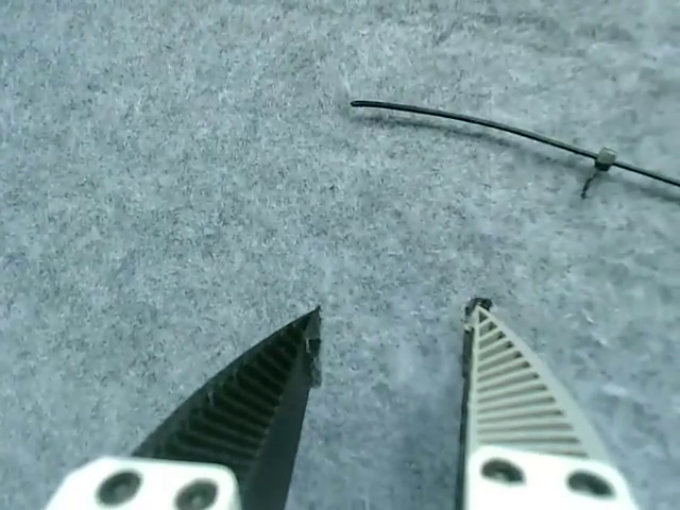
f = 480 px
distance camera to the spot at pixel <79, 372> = 0.186 meters
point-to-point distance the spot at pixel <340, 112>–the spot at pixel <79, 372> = 0.139 meters
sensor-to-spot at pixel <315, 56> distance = 0.169 meters
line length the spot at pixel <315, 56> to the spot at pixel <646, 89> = 0.103 meters
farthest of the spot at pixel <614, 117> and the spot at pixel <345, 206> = the spot at pixel <345, 206>
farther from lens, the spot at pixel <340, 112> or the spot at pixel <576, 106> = the spot at pixel <340, 112>
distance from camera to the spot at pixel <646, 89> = 0.129 meters
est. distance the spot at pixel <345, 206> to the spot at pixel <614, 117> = 0.080 meters
